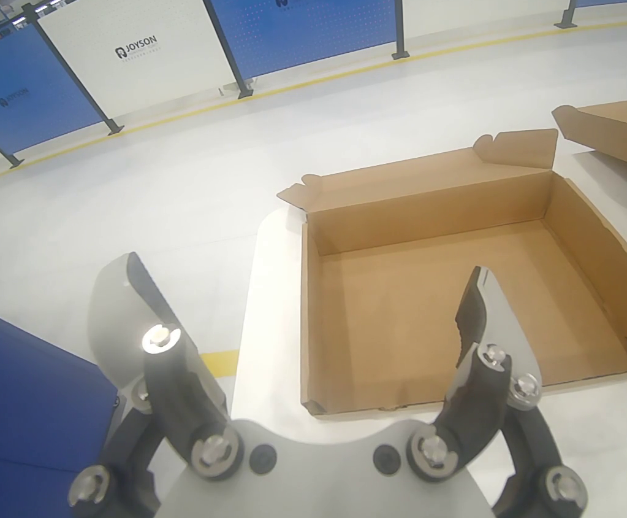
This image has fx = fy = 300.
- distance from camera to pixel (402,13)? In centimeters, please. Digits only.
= 231.2
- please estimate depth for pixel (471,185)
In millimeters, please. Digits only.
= 345
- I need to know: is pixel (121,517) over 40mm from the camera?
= yes
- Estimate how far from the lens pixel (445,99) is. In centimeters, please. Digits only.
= 193.6
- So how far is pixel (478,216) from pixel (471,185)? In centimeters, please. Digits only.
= 4.7
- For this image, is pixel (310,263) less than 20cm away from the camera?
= no
